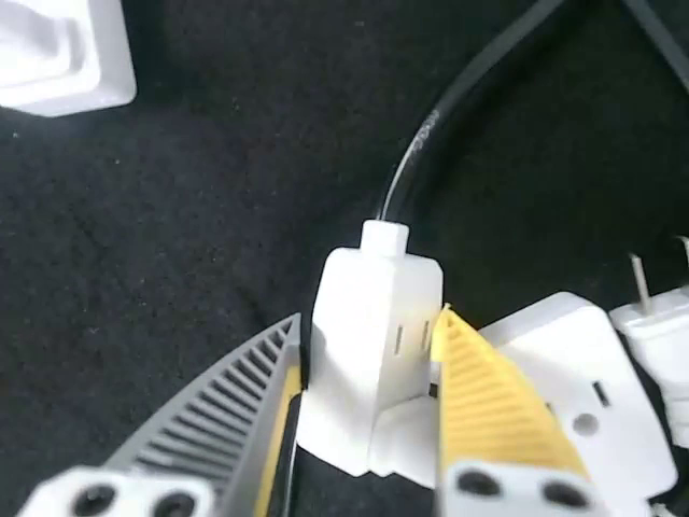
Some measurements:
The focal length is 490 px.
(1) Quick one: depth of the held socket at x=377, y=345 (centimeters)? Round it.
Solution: It's roughly 11 centimeters from the lens.
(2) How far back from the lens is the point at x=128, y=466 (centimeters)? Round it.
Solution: The depth is 8 centimeters.
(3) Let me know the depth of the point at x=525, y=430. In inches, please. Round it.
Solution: Estimated at 3 inches.
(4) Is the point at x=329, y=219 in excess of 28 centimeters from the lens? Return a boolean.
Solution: false
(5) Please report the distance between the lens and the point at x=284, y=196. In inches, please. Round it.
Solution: Somewhere near 5 inches.
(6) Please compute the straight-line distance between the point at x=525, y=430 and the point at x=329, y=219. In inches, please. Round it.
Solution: The distance is about 3 inches.
